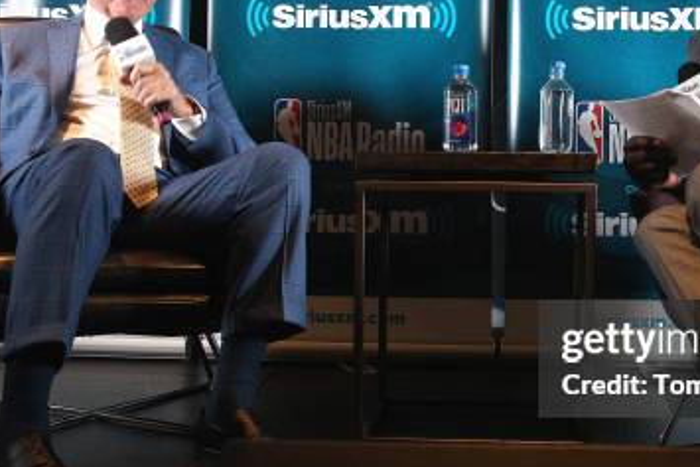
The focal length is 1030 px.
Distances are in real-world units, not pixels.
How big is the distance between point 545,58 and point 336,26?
2.17 ft

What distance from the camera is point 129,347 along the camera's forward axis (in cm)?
336

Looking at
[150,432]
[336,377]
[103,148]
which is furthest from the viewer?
[336,377]

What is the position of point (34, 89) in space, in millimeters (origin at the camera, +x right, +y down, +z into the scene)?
(-684, -314, 2296)

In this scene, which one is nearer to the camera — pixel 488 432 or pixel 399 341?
pixel 488 432

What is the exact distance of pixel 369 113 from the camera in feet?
10.6

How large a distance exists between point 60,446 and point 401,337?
1.28 metres

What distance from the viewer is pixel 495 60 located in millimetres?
3511

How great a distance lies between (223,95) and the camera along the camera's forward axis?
250 centimetres

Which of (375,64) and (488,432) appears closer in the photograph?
(488,432)

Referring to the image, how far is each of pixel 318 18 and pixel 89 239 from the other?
1564 mm

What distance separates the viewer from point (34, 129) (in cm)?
227

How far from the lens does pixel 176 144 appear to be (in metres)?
2.36

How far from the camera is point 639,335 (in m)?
3.26

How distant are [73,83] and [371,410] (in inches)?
42.6

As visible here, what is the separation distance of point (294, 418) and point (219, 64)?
129cm

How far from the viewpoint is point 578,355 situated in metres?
3.00

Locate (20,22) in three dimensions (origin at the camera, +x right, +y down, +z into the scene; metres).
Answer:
(-0.76, -0.49, 2.46)

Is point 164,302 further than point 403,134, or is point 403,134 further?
point 403,134

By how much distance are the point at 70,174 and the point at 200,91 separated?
587mm

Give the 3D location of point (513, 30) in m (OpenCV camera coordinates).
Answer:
(0.51, -0.63, 3.18)

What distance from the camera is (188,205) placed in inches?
84.4

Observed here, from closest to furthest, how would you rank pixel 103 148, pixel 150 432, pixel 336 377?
pixel 103 148 < pixel 150 432 < pixel 336 377
